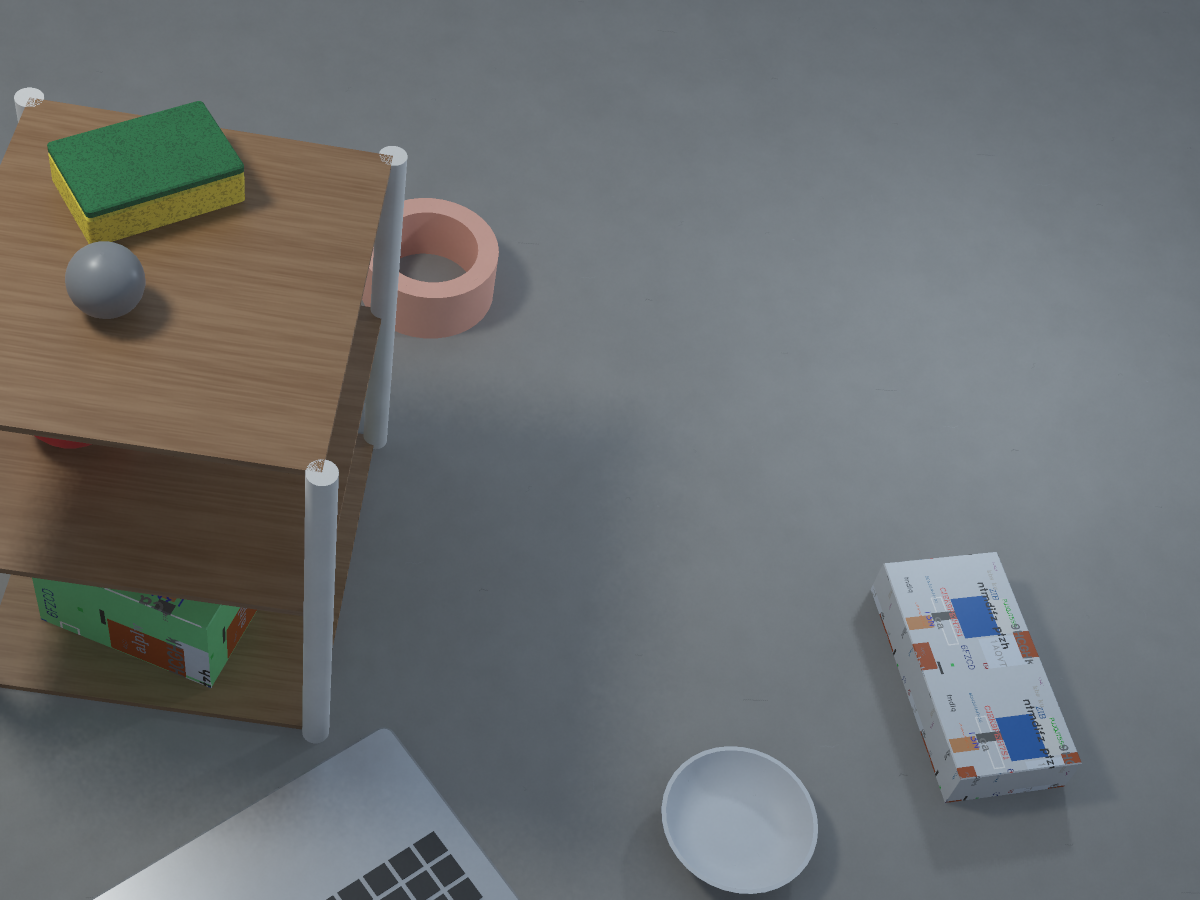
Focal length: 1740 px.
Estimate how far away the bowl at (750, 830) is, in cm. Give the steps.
True size ≈ 10.4 cm
Edge pixels: (683, 763), (796, 876)
Size in the image = √((796 - 683)² + (876 - 763)²) = 160 px
Depth = focal length × true size / size in the image = 1740 × 10.4 / 160 = 113.1 cm
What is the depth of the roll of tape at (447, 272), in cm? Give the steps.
True size ≈ 11.4 cm
Edge pixels: (443, 337), (453, 202)
Size in the image = √((453 - 443)² + (337 - 202)²) = 135 px
Depth = focal length × true size / size in the image = 1740 × 11.4 / 135 = 146.9 cm
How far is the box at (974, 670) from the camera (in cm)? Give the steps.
True size ≈ 17.9 cm
Edge pixels: (935, 558), (1016, 792)
Size in the image = √((1016 - 935)² + (792 - 558)²) = 248 px
Depth = focal length × true size / size in the image = 1740 × 17.9 / 248 = 125.6 cm
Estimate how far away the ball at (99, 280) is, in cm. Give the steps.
True size ≈ 4.2 cm
Edge pixels: (65, 280), (144, 280)
Size in the image = 144 - 65 = 79 px
Depth = focal length × true size / size in the image = 1740 × 4.2 / 79 = 92.5 cm
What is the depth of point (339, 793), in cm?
112.2
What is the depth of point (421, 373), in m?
1.358
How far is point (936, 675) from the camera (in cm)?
121.3
